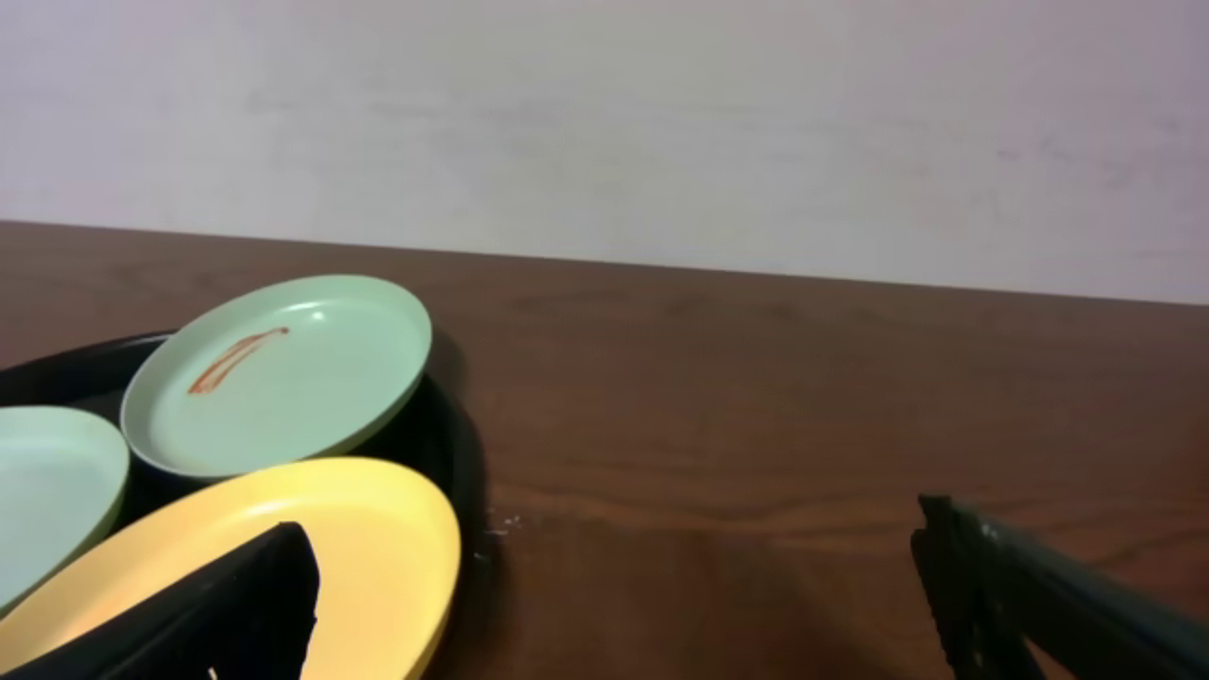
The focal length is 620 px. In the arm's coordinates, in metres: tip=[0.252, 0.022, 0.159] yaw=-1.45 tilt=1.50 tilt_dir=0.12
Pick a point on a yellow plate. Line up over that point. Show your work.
Yellow plate: pixel (359, 539)
Where the gripper would land: below the image
Gap right in the image ≈ -0.112 m
Gap up in the image ≈ 0.141 m
Image right, in the arm's axes = (cos(yaw), sin(yaw)) = (cos(-1.45), sin(-1.45)) = (0.121, -0.993)
Image up, in the arm's axes = (-sin(yaw), cos(yaw)) = (0.993, 0.121)
Move = gap right * image right + gap up * image up = -0.112 * (0.121, -0.993) + 0.141 * (0.993, 0.121) = (0.126, 0.128) m
New position = tip + move = (0.252, 0.022) + (0.126, 0.128) = (0.378, 0.150) m
Distance to move = sqrt(0.126^2 + 0.128^2) = 0.180 m
Already lined up (within 0.02 m)? 0.180 >= 0.02, so no
